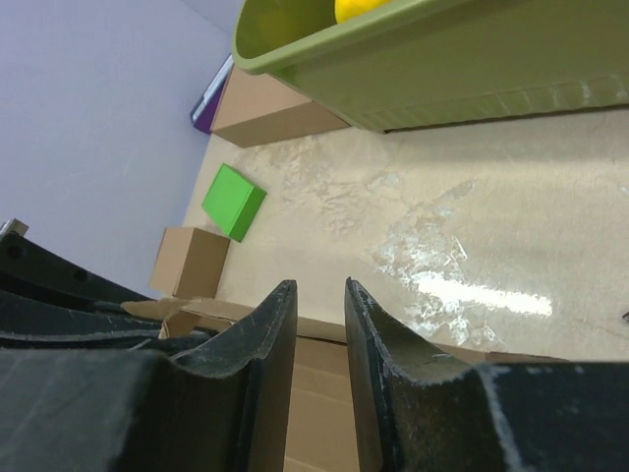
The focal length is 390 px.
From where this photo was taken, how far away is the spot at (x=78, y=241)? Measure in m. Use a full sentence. Relative to the camera, the spot at (x=78, y=241) sits at a depth of 0.653 meters.
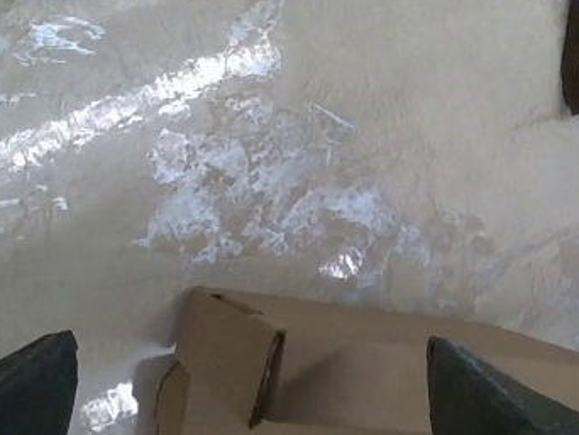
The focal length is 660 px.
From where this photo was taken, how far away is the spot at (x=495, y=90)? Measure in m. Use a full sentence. Relative to the camera, the spot at (x=495, y=90) sits at a depth of 0.311 meters.
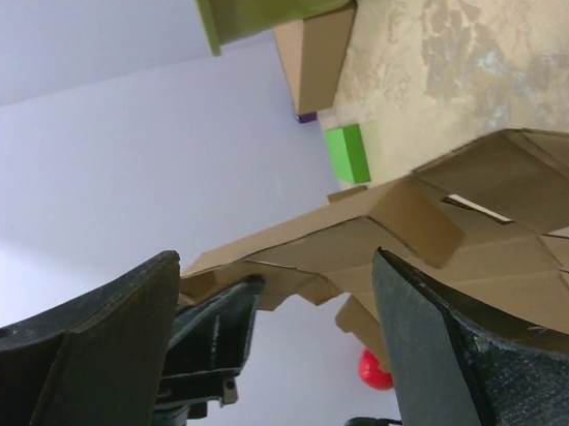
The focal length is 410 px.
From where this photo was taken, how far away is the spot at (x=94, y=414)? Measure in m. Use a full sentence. Relative to the camera, the spot at (x=94, y=414) sits at a depth of 0.082 meters.
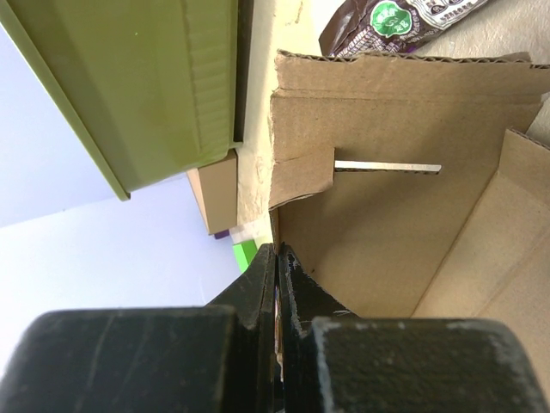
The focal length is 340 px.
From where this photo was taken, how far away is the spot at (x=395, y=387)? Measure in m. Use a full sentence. Relative to the camera, the spot at (x=395, y=387) sits at a depth of 0.029 meters.
